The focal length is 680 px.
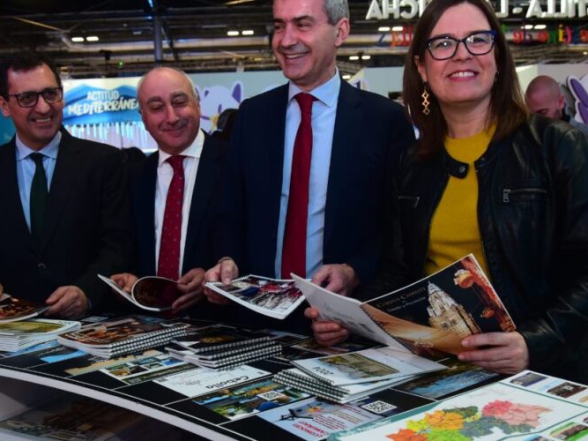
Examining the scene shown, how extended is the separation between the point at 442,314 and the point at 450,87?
60cm

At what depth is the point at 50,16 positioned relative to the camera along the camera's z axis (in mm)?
13677

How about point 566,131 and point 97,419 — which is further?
point 97,419

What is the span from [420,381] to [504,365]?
0.63 feet

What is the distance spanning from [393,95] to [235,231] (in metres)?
7.45

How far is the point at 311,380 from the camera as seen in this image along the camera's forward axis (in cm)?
145

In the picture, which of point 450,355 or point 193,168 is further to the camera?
point 193,168

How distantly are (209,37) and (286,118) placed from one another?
14687 mm

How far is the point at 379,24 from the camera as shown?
15722 mm

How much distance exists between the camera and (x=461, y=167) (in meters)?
1.74

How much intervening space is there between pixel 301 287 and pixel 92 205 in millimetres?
1300

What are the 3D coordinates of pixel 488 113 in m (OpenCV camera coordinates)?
(0.50, -0.28, 1.79)

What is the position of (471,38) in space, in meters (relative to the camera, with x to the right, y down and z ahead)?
(0.44, -0.45, 1.71)

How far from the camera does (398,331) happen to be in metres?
1.55

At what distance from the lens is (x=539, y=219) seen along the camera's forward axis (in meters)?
1.66

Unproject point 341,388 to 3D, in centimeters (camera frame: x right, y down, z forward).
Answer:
(10, 34, 138)

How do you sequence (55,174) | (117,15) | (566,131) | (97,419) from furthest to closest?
(117,15) > (55,174) > (97,419) > (566,131)

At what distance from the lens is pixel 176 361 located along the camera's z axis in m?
1.73

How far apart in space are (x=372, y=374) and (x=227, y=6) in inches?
503

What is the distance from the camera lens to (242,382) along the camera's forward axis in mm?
1540

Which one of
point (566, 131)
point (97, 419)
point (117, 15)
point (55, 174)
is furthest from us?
point (117, 15)

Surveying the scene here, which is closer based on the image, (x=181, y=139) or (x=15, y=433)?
(x=15, y=433)

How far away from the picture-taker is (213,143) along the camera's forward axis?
273 centimetres
